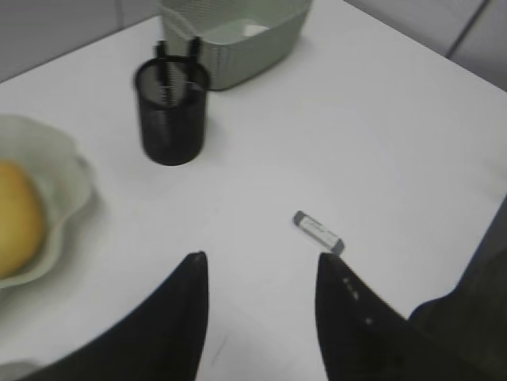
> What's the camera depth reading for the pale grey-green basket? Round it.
About 0.52 metres.
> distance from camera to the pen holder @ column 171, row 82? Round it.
Estimated at 0.45 metres.
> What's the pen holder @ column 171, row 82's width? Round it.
It measures about 0.07 metres.
